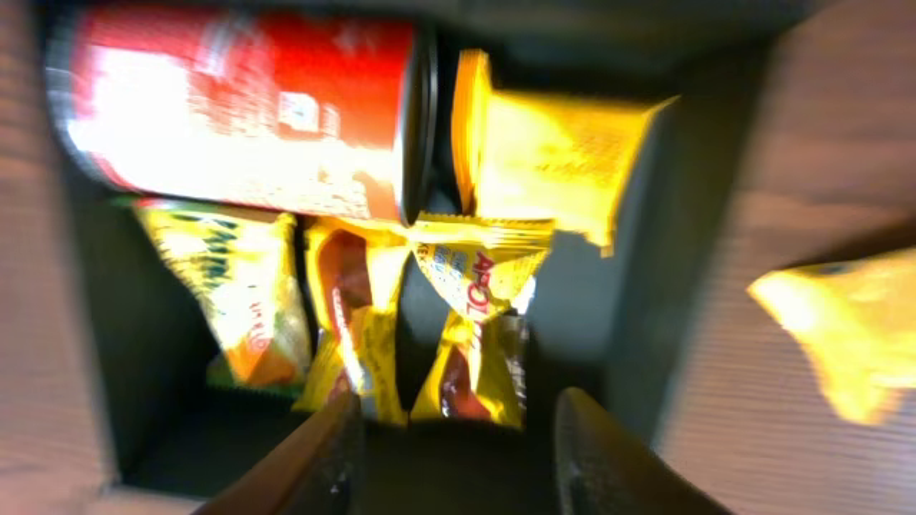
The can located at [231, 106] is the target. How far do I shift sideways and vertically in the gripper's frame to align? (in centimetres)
left 6.4 cm; up 5.5 cm
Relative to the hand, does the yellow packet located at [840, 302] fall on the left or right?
right
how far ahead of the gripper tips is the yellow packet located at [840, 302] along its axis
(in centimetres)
8.8 cm
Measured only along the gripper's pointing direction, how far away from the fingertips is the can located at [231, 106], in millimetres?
65 mm
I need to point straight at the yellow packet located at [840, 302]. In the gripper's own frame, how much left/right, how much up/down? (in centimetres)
right 15.3 cm; down 2.2 cm
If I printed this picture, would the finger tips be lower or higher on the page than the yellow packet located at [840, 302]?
lower
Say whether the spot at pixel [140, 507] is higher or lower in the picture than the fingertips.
lower
